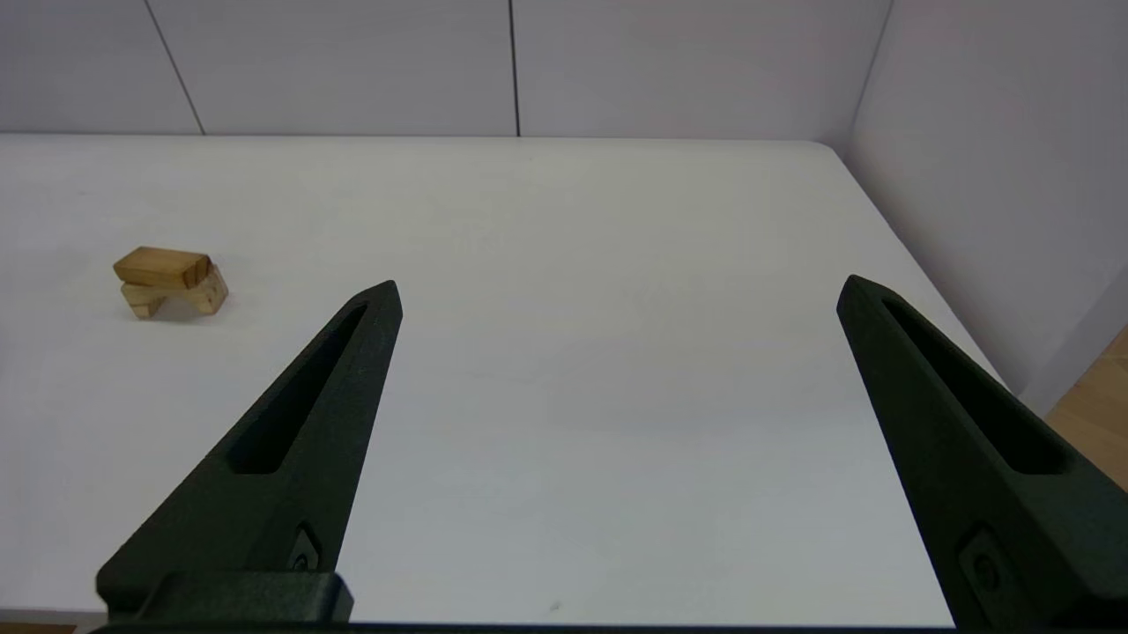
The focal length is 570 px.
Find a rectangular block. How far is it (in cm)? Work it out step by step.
Pixel: (154, 267)
Edge pixels: (117, 262), (206, 273)
Size in pixels = √((206 − 117)² + (273 − 262)²) = 90 px
True size ≈ 6.2 cm
Distance from the camera = focal length × true size ÷ size in pixels = 570 × 6.2 ÷ 90 = 39.3 cm
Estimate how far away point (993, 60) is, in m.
0.442
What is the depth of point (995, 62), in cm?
44.0
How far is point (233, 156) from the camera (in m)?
0.653
